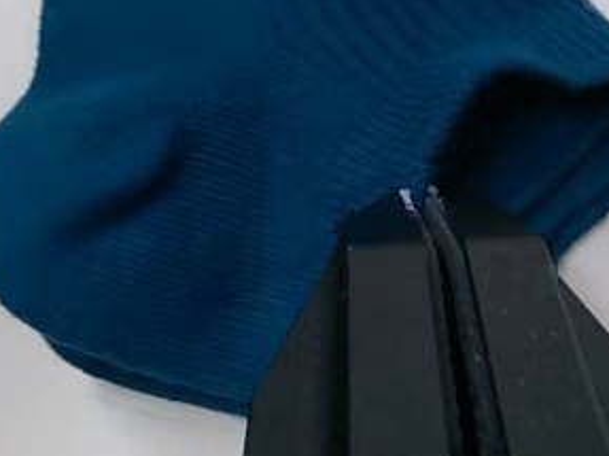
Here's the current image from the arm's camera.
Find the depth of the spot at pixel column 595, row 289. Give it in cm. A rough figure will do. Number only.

11

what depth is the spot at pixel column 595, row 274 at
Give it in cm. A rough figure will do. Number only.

11

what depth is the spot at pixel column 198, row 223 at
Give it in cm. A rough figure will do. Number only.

11

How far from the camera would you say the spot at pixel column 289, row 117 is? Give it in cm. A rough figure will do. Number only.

12

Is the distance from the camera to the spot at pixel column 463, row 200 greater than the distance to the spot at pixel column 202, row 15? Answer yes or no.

no

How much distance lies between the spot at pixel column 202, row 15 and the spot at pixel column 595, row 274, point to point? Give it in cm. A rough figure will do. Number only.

7

